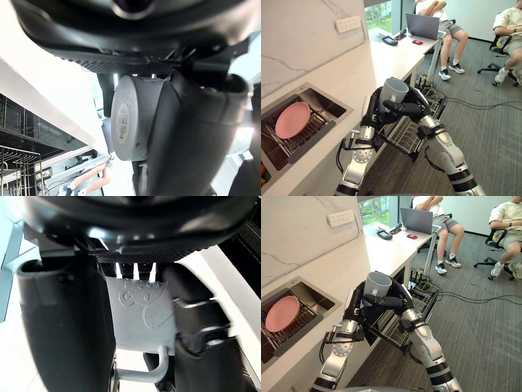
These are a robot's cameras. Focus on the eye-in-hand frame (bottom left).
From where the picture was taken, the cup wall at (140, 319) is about 0.093 m away.
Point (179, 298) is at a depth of 0.073 m.
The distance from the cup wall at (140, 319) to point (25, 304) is 0.069 m.
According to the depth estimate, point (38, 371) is 0.049 m from the camera.
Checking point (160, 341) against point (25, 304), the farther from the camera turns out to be point (160, 341).
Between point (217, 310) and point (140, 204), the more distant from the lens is point (217, 310).
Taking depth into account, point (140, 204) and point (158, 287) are 0.066 m apart.
